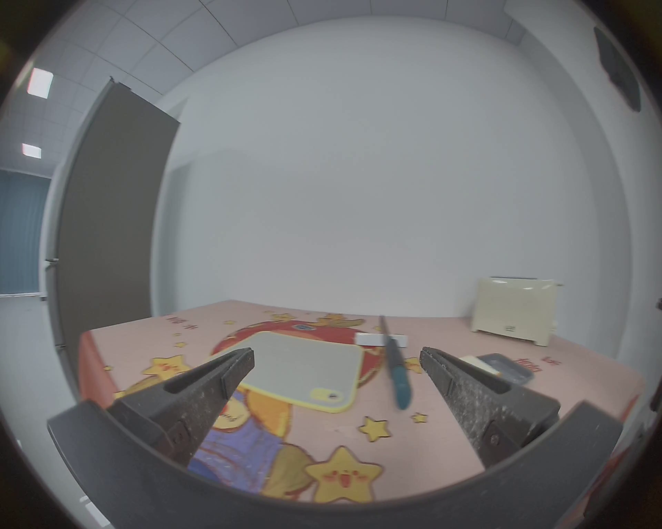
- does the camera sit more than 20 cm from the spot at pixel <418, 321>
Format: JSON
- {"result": true}
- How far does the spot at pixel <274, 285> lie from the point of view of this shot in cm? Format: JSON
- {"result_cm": 72.4}
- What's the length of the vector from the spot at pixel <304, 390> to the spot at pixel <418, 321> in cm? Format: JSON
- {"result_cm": 47.7}
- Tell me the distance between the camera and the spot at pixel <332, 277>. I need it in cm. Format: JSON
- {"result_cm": 67.8}
